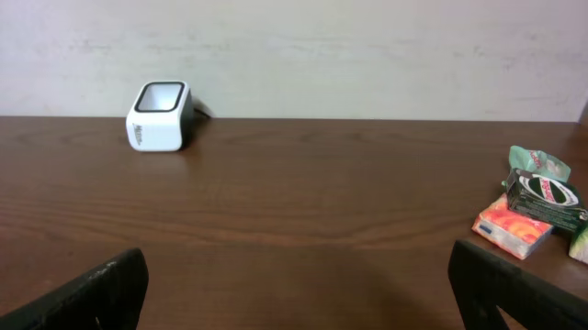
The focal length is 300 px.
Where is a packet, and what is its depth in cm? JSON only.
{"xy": [515, 232], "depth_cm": 30.0}
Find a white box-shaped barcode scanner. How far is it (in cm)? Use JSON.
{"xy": [160, 118], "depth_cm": 46.6}
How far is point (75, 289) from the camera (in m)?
0.07
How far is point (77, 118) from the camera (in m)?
0.63
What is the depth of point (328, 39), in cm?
53.4
